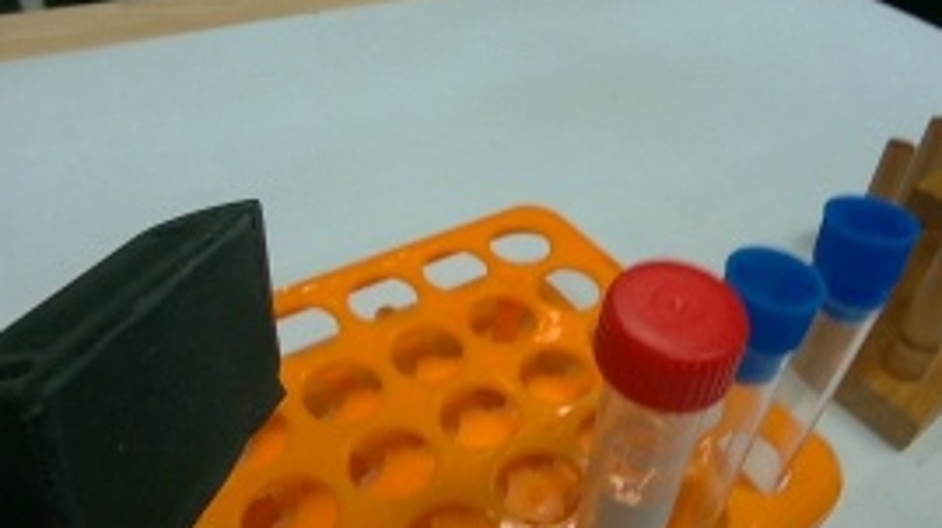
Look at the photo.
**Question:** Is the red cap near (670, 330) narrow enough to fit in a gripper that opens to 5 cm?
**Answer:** yes

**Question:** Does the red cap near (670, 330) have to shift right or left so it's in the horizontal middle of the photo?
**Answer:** left

